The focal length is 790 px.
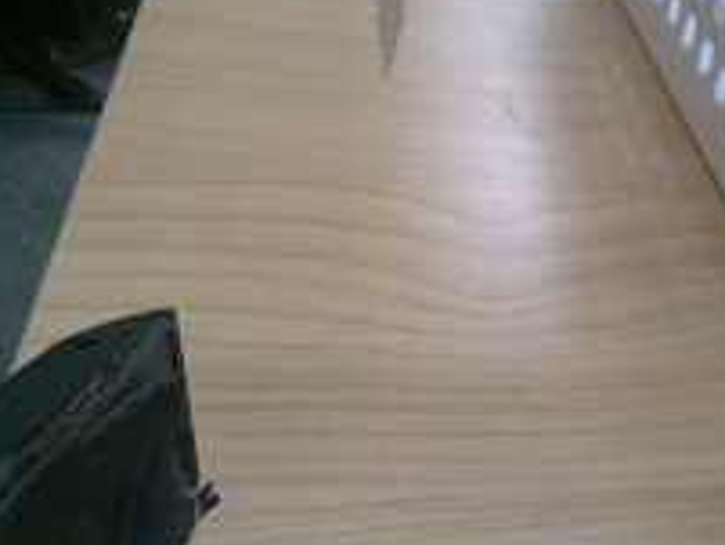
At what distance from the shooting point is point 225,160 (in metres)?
0.198

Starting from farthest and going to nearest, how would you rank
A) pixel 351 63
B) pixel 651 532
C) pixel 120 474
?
pixel 351 63 > pixel 651 532 > pixel 120 474

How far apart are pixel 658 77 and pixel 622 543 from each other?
0.169 meters

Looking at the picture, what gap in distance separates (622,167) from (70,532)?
0.173 m

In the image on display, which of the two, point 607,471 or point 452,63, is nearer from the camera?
point 607,471

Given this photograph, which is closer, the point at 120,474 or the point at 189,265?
the point at 120,474

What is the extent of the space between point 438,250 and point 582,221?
3.8 centimetres

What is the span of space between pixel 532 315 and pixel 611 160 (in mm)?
68

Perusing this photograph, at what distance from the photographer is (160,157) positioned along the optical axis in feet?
0.646

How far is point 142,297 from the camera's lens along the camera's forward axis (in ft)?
0.537

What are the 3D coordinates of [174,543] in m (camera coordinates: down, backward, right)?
(0.029, -0.087, -0.020)

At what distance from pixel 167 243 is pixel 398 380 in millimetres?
60

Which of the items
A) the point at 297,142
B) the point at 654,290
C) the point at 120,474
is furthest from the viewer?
the point at 297,142

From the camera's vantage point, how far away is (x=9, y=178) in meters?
1.210

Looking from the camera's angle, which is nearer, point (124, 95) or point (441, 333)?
point (441, 333)

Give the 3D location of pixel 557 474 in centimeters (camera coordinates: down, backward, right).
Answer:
(3.6, -13.5, 3.5)

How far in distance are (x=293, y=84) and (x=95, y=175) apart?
0.198ft

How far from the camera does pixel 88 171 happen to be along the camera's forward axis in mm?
192

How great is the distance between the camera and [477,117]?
0.218 m

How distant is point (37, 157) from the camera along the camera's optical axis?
4.099 feet

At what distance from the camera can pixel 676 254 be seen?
180 mm

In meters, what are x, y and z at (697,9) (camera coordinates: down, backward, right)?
(-0.073, -0.209, 0.093)

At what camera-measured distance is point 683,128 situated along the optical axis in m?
0.222
